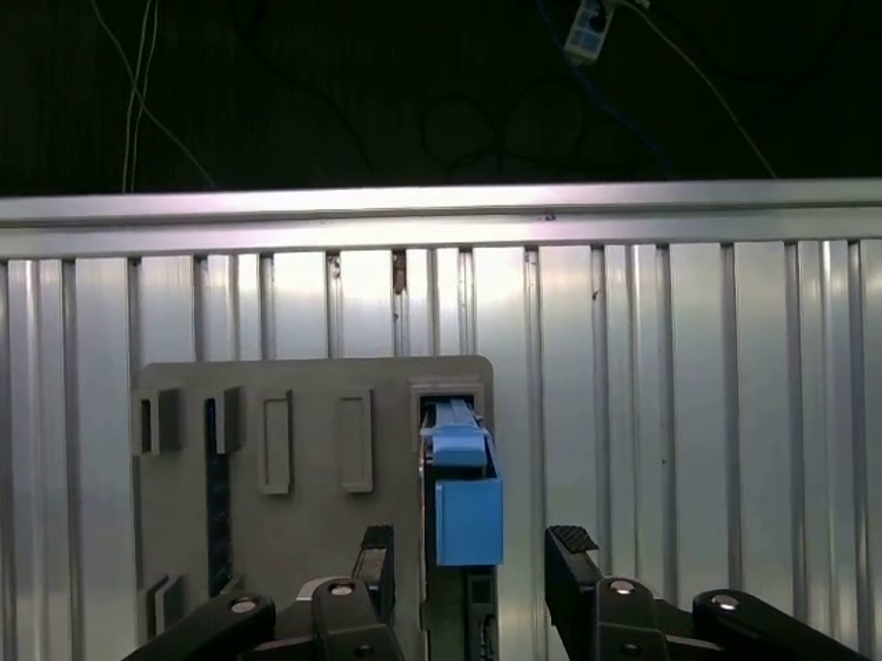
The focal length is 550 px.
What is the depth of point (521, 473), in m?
0.33
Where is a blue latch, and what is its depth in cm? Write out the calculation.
Location: (470, 530)
Opposite edges: (435, 486), (500, 479)
Size in the image = √((500 - 435)² + (486 - 479)²) = 65 px
True size ≈ 2.1 cm
Distance = focal length · true size / size in the image = 550 · 2.1 / 65 = 17.8 cm
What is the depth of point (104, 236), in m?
0.33
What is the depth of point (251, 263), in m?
0.33
